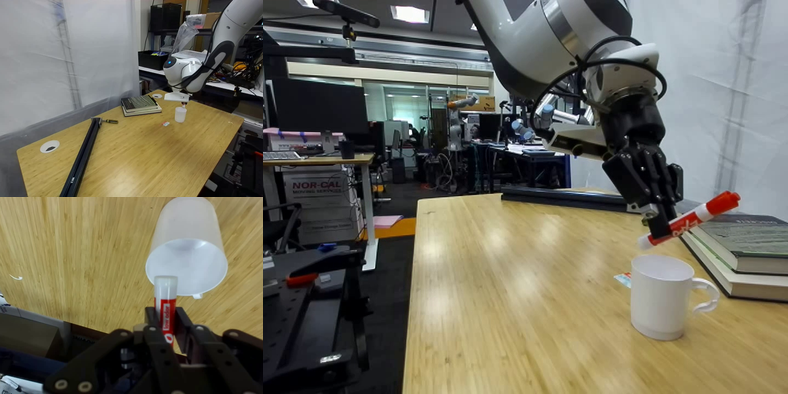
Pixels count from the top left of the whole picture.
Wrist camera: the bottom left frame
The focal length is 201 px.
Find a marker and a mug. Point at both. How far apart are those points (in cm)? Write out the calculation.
Marker: at (166, 306), depth ≈ 15.6 cm
Mug: at (186, 224), depth ≈ 18.1 cm
Difference across the image ≈ 7.6 cm
Depth difference = 18.1 - 15.6 = 2.5 cm
Straight-line distance = √(difference across the image² + depth difference²) = √(7.6² + 2.5²) = 8.0 cm
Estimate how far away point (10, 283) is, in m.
0.420
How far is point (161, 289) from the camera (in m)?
0.156
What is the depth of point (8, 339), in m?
0.677
